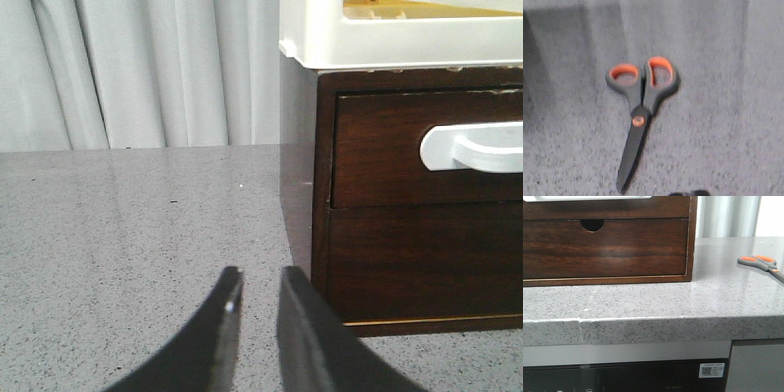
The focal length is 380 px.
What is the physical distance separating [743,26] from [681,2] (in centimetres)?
13.2

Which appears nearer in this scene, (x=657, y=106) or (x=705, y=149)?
(x=705, y=149)

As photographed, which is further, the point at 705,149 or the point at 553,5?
the point at 553,5

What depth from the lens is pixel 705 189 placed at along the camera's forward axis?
0.29m

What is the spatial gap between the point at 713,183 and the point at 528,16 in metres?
0.43

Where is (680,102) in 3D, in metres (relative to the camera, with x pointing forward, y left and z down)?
(0.387, -0.027, 0.004)

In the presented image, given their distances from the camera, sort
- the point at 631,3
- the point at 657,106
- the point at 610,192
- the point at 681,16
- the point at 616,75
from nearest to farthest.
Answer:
the point at 610,192 → the point at 657,106 → the point at 616,75 → the point at 681,16 → the point at 631,3

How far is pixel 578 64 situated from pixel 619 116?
0.394ft

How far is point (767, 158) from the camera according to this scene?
0.31 meters

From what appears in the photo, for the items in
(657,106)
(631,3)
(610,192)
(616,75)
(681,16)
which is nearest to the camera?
(610,192)

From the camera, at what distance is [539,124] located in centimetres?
37.6

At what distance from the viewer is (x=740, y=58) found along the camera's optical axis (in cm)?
45.0

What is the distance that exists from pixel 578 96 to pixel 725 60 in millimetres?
175

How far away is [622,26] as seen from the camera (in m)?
0.55

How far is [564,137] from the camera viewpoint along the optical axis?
35.5cm

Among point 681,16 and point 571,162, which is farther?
point 681,16

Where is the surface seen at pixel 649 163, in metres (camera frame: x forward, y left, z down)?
(0.317, 0.004, 0.055)

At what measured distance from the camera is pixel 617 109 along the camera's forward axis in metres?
0.39

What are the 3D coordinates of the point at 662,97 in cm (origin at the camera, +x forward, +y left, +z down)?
(38.9, -0.9, 0.0)

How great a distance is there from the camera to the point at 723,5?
0.59m

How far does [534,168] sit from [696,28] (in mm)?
301

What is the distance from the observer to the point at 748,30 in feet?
1.69

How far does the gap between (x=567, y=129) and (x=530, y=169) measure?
0.180 feet
